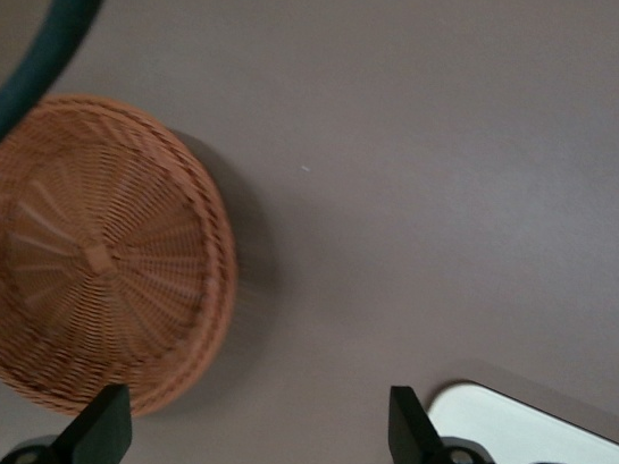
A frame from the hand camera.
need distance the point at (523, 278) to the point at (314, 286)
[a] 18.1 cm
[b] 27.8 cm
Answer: a
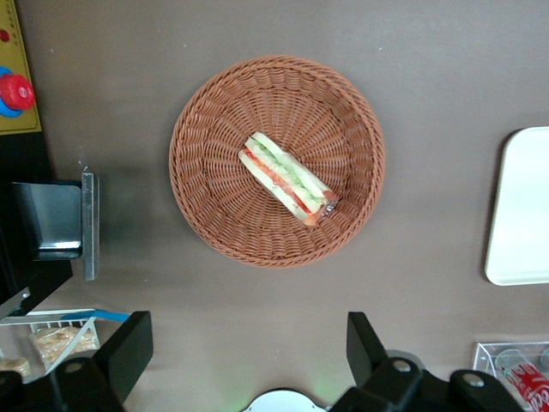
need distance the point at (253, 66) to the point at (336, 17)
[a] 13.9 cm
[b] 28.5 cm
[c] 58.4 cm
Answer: a
